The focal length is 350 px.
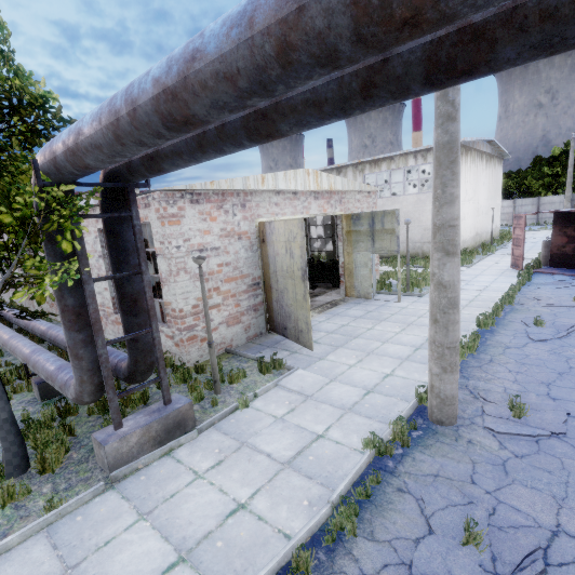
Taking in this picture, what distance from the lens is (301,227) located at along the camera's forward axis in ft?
31.5

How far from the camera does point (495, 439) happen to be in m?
5.97

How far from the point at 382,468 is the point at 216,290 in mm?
6932

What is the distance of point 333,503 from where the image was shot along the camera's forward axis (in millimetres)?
4694

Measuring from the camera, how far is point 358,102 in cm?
298

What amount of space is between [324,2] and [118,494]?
21.3 ft

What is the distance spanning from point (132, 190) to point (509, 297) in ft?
44.9

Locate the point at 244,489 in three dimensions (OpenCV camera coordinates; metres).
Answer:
(-0.66, 3.10, 5.19)

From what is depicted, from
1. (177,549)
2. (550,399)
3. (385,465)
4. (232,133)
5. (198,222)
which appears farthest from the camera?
(198,222)

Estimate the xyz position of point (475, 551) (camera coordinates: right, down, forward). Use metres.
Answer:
(2.17, 3.08, 4.03)

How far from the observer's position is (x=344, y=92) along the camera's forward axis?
2.95 m

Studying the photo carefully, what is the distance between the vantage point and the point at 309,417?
275 inches

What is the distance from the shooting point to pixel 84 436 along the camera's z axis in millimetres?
6875

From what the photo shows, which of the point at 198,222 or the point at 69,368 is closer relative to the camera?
the point at 69,368

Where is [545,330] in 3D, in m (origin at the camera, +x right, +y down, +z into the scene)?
(7.70, 1.30, 10.70)

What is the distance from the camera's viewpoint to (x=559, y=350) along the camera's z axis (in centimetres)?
924

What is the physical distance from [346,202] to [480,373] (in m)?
9.99

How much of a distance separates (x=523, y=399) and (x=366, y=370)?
3270 mm

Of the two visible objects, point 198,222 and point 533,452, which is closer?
point 533,452

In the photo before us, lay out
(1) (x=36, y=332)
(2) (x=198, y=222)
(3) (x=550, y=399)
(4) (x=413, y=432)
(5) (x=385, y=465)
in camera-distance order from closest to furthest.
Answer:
(5) (x=385, y=465) < (4) (x=413, y=432) < (3) (x=550, y=399) < (2) (x=198, y=222) < (1) (x=36, y=332)

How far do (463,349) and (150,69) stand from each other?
905 cm

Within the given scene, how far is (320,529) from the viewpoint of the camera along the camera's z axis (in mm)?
4433
